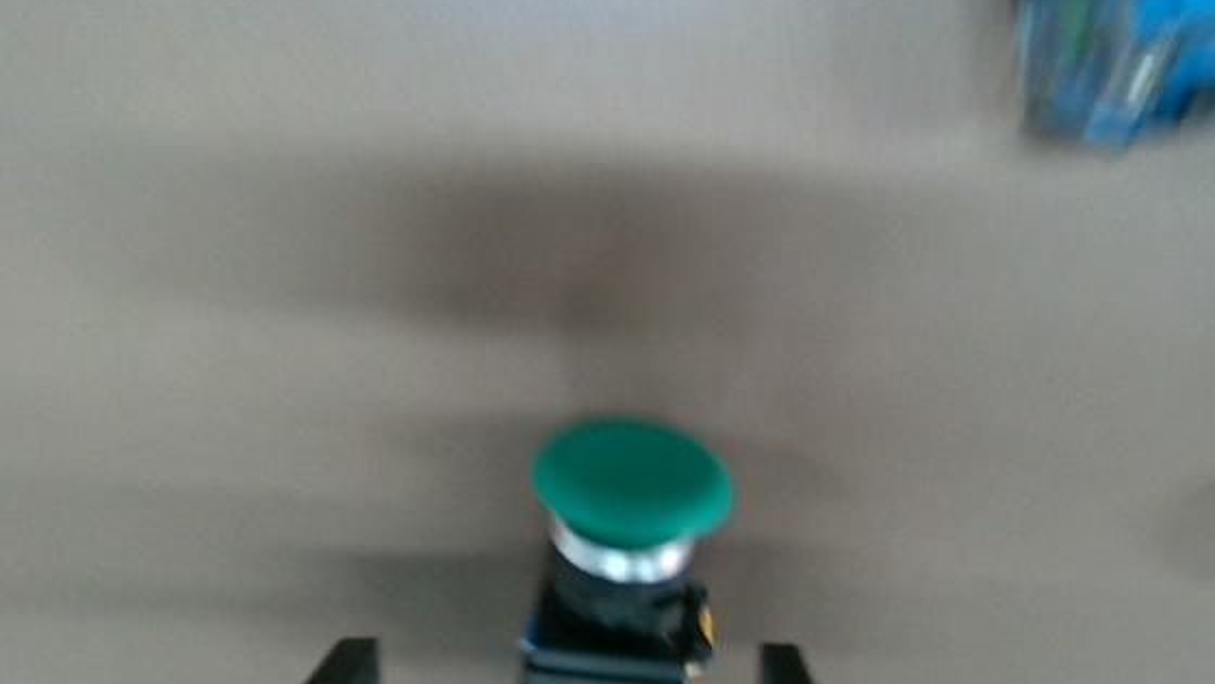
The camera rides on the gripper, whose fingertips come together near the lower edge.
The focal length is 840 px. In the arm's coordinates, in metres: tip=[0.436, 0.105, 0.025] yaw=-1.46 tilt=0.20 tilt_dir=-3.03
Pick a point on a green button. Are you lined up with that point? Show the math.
Green button: pixel (628, 480)
Spot straight below the gripper: (575, 673)
Gap right in the picture ≈ 0.010 m
Gap up in the picture ≈ 0.039 m
Picture right, in the arm's axes = (cos(yaw), sin(yaw)) = (cos(-1.46), sin(-1.46)) = (0.111, -0.994)
Picture up, in the arm's axes = (-sin(yaw), cos(yaw)) = (0.994, 0.111)
Move = gap right × picture right + gap up × picture up = 0.010 × (0.111, -0.994) + 0.039 × (0.994, 0.111) = (0.040, -0.006) m
New position = tip + move = (0.436, 0.105) + (0.040, -0.006) = (0.476, 0.099) m
Distance to move = √(0.040² + (-0.006)²) = 0.040 m
Lined up (within 0.02 m)? 0.040 ≥ 0.02, so no
